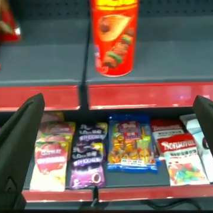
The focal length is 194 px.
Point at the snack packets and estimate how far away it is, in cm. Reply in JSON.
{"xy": [132, 145], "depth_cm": 68.7}
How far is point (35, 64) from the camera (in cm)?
36.3
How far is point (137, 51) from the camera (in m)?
0.39
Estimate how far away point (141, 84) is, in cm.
31.3
